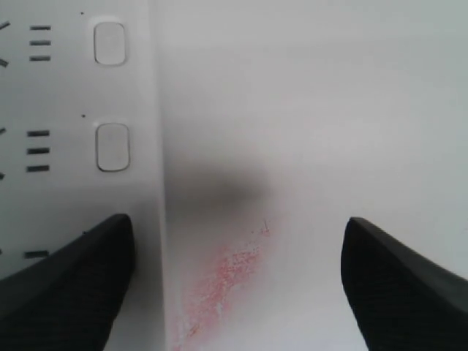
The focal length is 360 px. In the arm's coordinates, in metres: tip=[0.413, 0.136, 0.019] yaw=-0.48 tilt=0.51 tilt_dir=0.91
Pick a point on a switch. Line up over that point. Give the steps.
Switch: pixel (112, 139)
Spot straight below the gripper: (226, 250)
Error right in the image ≈ -0.045 m
Error up in the image ≈ 0.042 m
Image right, in the arm's axes = (cos(yaw), sin(yaw)) = (cos(-0.48), sin(-0.48)) = (0.887, -0.462)
Image up, in the arm's axes = (-sin(yaw), cos(yaw)) = (0.462, 0.887)
Move = error right × image right + error up × image up = -0.045 × (0.887, -0.462) + 0.042 × (0.462, 0.887) = (-0.021, 0.058) m
Goal = tip + move = (0.413, 0.136) + (-0.021, 0.058) = (0.392, 0.194) m
Length of the move = √((-0.021)² + 0.058²) = 0.062 m
Lined up before the move (within 0.02 m)? 0.062 ≥ 0.02, so no
